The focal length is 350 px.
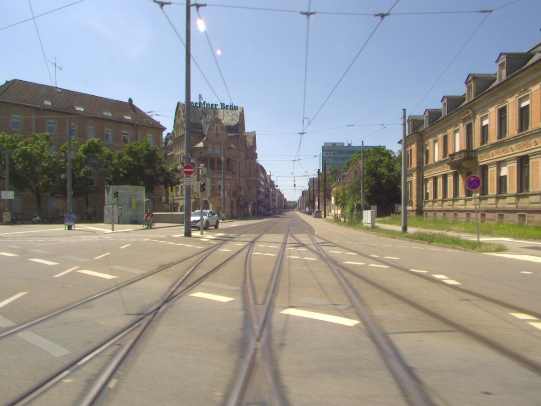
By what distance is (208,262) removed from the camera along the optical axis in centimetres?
1059

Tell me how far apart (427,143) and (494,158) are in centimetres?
1477

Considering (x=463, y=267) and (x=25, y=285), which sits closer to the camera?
(x=25, y=285)

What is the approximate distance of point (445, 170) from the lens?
3741 centimetres

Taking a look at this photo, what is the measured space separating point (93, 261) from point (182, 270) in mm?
3203

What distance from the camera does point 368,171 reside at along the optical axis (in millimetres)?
58761

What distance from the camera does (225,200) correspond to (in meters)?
60.6

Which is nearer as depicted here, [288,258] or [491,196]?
[288,258]

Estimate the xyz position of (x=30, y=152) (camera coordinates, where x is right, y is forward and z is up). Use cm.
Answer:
(-2646, 4059, 537)

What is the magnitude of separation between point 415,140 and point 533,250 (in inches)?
1318

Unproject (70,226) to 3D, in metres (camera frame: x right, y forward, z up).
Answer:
(-16.57, 30.29, -1.92)

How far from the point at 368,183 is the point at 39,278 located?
55.6 m

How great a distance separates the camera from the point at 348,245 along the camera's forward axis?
51.0ft

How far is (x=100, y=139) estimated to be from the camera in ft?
160

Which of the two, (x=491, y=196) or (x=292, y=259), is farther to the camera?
(x=491, y=196)

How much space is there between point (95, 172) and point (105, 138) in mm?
5482

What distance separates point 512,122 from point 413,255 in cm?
2049

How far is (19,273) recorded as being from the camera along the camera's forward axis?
27.7 feet

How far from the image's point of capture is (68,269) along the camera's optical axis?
9138mm

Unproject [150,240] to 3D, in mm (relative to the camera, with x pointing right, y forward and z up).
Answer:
(-5737, 17322, -1755)

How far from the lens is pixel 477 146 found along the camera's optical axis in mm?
30910

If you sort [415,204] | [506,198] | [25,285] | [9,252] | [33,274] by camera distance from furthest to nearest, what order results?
[415,204]
[506,198]
[9,252]
[33,274]
[25,285]

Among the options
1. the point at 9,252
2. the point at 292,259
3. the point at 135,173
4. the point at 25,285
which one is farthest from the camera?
the point at 135,173
